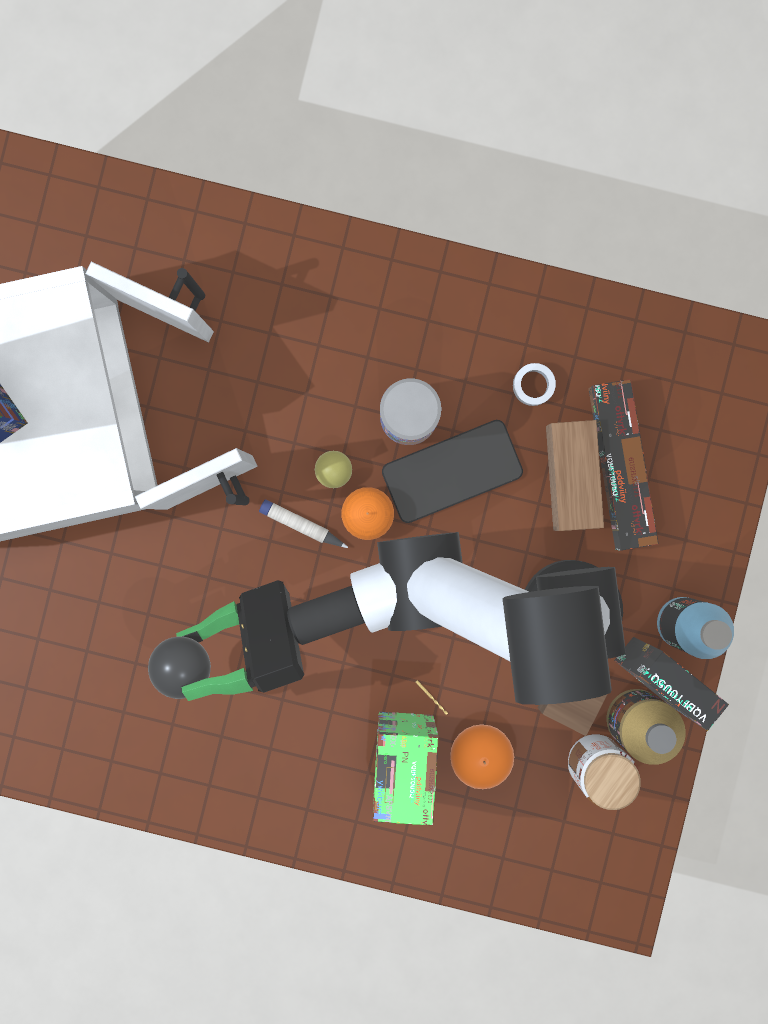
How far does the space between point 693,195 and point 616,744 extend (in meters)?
1.028

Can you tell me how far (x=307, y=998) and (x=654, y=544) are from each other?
1.063m

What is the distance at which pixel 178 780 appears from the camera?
1.645 meters

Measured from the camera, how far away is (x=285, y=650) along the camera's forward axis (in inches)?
58.40

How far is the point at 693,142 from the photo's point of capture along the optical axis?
2.253 metres

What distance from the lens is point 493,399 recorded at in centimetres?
164.6

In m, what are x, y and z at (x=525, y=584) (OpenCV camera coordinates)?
(0.163, 0.084, 1.646)

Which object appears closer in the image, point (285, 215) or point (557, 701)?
point (557, 701)

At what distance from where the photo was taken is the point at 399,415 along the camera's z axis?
1524mm

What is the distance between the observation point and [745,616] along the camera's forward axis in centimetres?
225.1

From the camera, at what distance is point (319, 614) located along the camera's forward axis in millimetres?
1497

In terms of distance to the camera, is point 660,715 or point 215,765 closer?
point 660,715

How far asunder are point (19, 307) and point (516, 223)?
3.317 feet

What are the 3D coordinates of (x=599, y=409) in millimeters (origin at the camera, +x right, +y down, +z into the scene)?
(243, -115, 1606)

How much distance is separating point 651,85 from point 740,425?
0.835 metres

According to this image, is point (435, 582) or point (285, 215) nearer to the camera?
point (435, 582)

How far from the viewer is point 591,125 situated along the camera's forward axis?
7.392 feet
